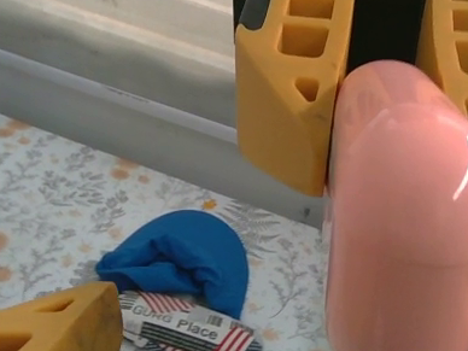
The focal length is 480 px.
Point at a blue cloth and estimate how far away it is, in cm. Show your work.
Position in the image: (187, 252)
Edges: (123, 242), (247, 272)
Size in pixels = √((247 − 123)² + (272 − 242)²) = 128 px
Physical size ≈ 15.6 cm
Distance = focal length × physical size ÷ size in pixels = 480 × 15.6 ÷ 128 = 58.5 cm
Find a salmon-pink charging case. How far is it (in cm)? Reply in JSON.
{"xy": [414, 186], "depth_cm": 5.5}
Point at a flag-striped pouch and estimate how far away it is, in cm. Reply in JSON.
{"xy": [168, 326], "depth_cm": 46.7}
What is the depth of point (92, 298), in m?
0.082
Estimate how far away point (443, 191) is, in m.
0.055
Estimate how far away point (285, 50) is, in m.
0.109
